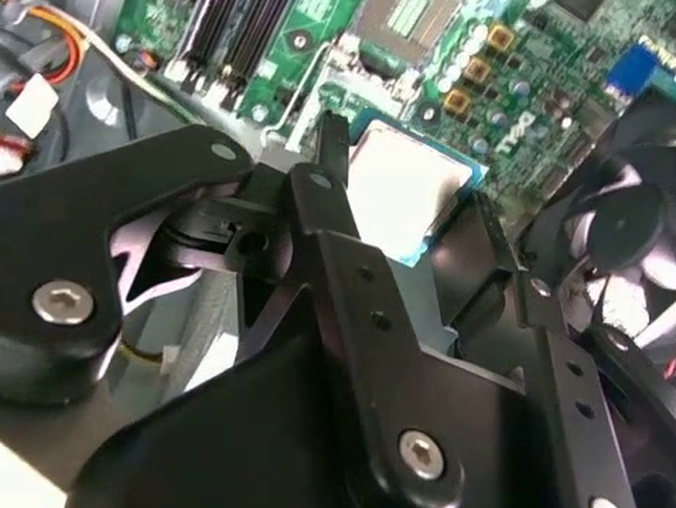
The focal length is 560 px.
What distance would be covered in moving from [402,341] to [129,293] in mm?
49

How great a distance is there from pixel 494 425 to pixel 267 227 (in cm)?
5.4

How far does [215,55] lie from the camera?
26.6 centimetres

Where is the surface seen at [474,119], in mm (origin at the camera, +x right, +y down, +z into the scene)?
(72, -71, 288)

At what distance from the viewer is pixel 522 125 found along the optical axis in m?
0.29

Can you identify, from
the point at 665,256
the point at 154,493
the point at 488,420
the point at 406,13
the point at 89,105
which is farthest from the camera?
the point at 89,105

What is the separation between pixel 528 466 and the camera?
3.11 inches

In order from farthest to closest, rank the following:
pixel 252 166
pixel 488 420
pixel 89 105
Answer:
pixel 89 105 > pixel 252 166 > pixel 488 420

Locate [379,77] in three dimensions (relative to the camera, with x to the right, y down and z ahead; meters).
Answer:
(0.021, -0.088, 0.272)

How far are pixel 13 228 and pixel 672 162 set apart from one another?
0.22m

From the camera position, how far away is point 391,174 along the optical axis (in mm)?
147

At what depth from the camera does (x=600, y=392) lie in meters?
0.09

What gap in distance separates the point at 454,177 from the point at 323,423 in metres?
0.09

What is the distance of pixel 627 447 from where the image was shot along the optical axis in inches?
4.15

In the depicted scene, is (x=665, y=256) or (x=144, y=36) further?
(x=144, y=36)

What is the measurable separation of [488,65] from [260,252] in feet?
0.65

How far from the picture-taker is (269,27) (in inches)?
10.12

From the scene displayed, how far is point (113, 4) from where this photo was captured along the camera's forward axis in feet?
0.86

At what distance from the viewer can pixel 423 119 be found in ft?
0.95

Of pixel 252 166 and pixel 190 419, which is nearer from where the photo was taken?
pixel 190 419

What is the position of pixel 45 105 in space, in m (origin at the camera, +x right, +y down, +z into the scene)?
(-0.114, -0.058, 0.217)

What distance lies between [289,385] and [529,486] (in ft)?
0.12

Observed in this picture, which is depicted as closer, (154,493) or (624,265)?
(154,493)
